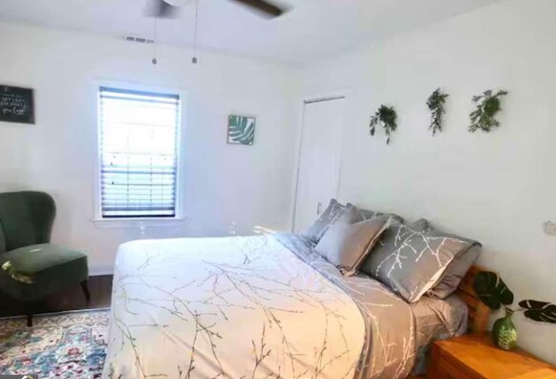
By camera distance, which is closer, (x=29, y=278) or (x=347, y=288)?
(x=347, y=288)

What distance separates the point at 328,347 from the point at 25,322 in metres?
2.35

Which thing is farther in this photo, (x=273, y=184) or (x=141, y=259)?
(x=273, y=184)

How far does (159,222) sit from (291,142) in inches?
70.7

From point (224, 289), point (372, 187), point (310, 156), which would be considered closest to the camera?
point (224, 289)

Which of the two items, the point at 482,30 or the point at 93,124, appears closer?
the point at 482,30

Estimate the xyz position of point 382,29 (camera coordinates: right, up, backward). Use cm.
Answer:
(81, 124, -259)

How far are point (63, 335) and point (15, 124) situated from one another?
196cm

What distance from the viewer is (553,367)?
65.6 inches

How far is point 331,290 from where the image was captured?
1935 millimetres

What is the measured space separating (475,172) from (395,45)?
1262mm

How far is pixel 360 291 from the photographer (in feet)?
6.42

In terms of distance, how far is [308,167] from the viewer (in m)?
3.87

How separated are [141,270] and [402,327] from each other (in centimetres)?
152

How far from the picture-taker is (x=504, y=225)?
1.94 m

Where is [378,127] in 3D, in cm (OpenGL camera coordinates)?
(87, 53, -289)

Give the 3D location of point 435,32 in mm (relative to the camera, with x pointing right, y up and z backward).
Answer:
(1123, 1123, -2388)

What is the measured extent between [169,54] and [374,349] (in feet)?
10.7

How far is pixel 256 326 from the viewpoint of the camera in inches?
62.4

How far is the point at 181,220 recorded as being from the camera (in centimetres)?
383

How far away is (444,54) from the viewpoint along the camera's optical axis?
233 cm

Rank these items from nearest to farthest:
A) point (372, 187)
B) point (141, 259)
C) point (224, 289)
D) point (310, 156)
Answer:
1. point (224, 289)
2. point (141, 259)
3. point (372, 187)
4. point (310, 156)

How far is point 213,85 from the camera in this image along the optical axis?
12.2 ft
